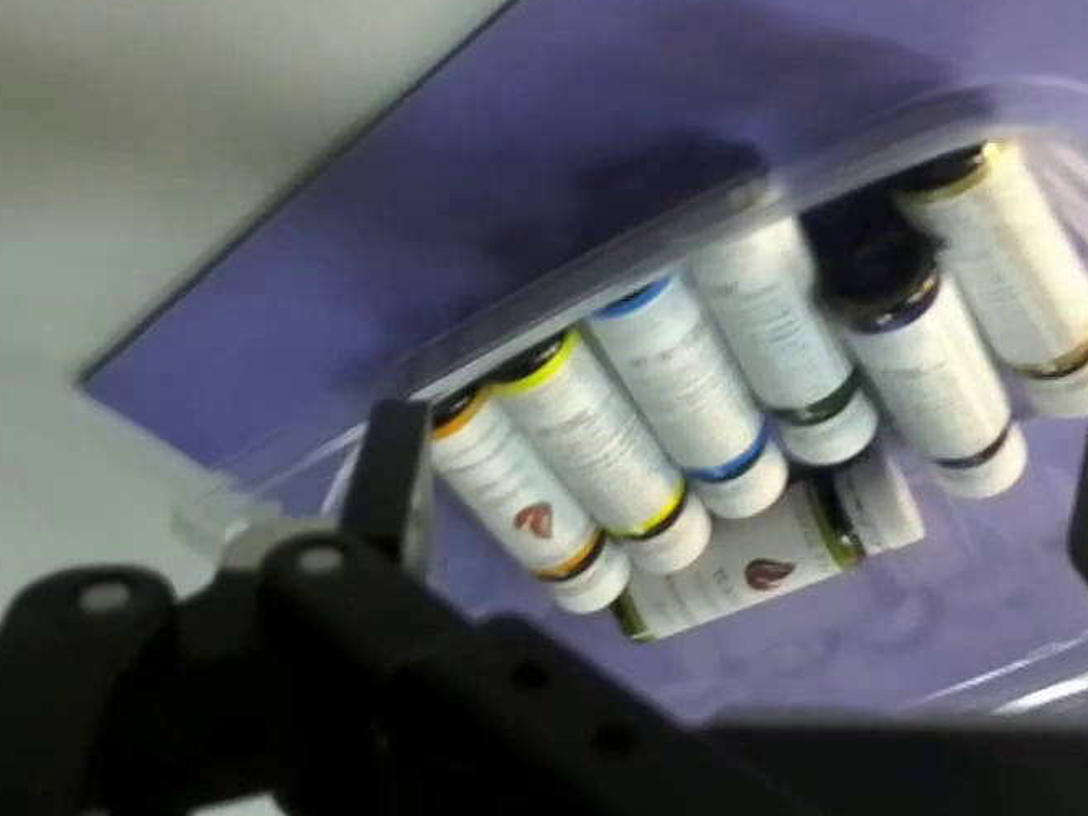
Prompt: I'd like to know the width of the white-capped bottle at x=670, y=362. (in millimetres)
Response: 23 mm

